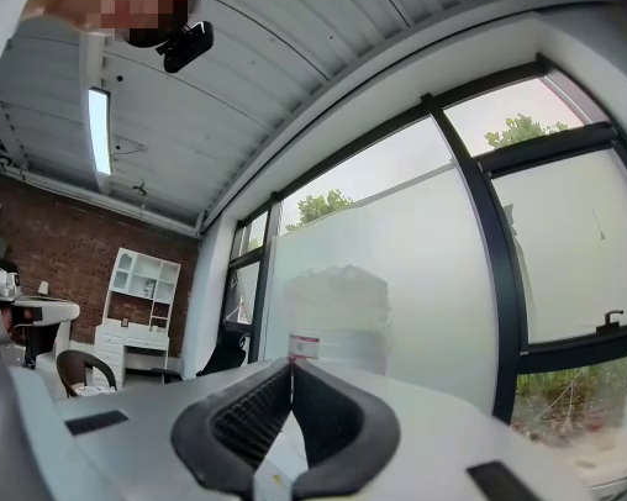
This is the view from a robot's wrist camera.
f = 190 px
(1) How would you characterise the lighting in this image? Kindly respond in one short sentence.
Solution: The scene is brightly lit by daylight from the windows and a ceiling light.
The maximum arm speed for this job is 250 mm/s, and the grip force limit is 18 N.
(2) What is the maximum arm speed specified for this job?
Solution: 250 mm/s
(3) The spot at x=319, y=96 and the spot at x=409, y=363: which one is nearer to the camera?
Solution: The spot at x=409, y=363.
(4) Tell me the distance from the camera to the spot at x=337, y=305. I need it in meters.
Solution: 0.36 metres.
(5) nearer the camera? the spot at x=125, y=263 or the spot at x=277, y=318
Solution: The spot at x=277, y=318.
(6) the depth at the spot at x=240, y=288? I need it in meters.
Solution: 2.25 metres.
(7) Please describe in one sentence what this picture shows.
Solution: A wide-angle view from behind a dark gripper shows a room with large frosted windows in dark frames, a corrugated ceiling, a brick wall and a white desk with shelving.
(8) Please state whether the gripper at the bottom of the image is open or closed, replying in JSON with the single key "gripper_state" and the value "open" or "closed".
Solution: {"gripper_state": "closed"}
